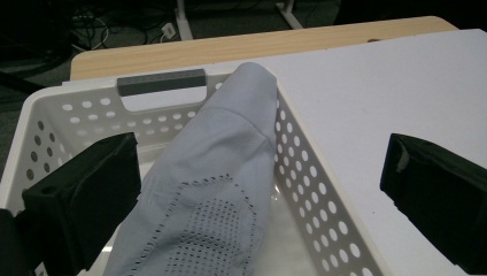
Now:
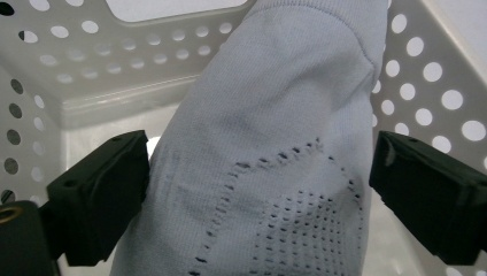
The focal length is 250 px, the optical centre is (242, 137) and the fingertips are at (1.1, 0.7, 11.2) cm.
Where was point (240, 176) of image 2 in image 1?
[183, 188]
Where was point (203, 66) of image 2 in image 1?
[173, 137]
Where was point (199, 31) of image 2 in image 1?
[175, 116]
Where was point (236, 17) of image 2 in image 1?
[197, 108]
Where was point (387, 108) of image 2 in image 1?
[293, 175]
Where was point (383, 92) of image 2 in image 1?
[289, 165]
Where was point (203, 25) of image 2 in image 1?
[178, 113]
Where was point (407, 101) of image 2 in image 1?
[299, 171]
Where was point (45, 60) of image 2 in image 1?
[80, 132]
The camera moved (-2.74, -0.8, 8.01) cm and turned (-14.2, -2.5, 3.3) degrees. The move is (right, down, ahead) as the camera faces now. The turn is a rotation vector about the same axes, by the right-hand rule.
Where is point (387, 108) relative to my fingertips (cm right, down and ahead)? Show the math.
Match in image 1: (293, 175)
Lens distortion: small
With the camera's turn undone = (293, 175) rotated by (14.2, 2.5, -3.3) degrees = (305, 109)
Shift in x = 305 - 387 = -82 px
Pixels from centre = 305 - 242 = 63 px
Depth = (focal length × move right - pixels from centre × move ahead) / shift = (250 × (-2.74) - 63 × 8.01) / (-82) = (-685 - 504.63) / (-82) = -1189.63 / (-82) = 14.5 cm
Right of the camera = (x - centre x) × depth / focal length = (387 - 242) × 14.5 / 250 = 8.4 cm
Down from the camera = (y - centre y) × depth / focal length = (108 - 137) × 14.5 / 250 = -1.7 cm
Offset = (right, down, depth) - fingertips = (8.4, -1.7, 14.5) - (1.1, 0.7, 11.2) = (7.3, -2.4, 3.3) cm
Between the fingers? no
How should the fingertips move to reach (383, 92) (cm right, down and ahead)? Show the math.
Match in image 1: (289, 165)
Lens distortion: small
With the camera's turn undone = (289, 165) rotated by (14.2, 2.5, -3.3) degrees = (300, 100)
Shift in x = 300 - 383 = -83 px
Pixels from centre = 300 - 242 = 58 px
Depth = (focal length × move right - pixels from centre × move ahead) / shift = (250 × (-2.74) - 58 × 8.01) / (-83) = (-685 - 464.58) / (-83) = -1149.58 / (-83) = 13.9 cm
Right of the camera = (x - centre x) × depth / focal length = (383 - 242) × 13.9 / 250 = 7.8 cm
Down from the camera = (y - centre y) × depth / focal length = (92 - 137) × 13.9 / 250 = -2.5 cm
Offset = (right, down, depth) - fingertips = (7.8, -2.5, 13.9) - (1.1, 0.7, 11.2) = (6.7, -3.2, 2.7) cm
Between the fingers? no
